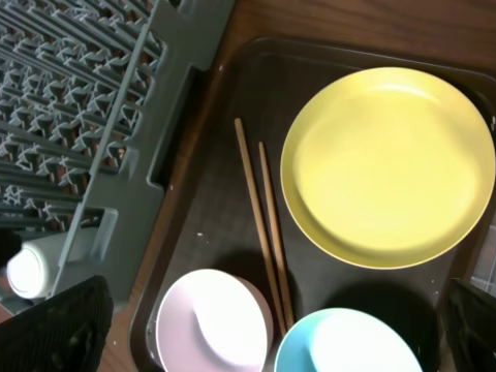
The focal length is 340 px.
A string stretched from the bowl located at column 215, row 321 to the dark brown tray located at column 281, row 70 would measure 28.3 centimetres.
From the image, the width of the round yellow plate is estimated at 18.5 centimetres.
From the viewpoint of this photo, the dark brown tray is 37.8 centimetres away.
